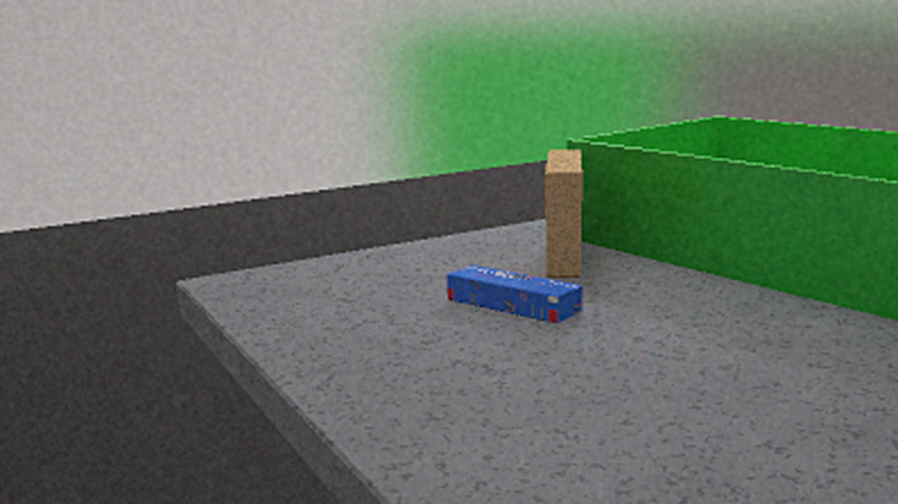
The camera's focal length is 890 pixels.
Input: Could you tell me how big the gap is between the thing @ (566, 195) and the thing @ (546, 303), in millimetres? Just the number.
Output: 52
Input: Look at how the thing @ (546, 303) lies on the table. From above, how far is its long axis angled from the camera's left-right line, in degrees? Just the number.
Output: 40
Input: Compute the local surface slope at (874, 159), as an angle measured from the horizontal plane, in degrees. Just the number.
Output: 90
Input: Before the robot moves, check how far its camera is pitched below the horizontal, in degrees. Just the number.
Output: 15
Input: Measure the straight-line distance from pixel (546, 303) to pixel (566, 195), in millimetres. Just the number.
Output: 110
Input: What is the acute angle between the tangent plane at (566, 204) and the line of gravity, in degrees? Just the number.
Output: 0
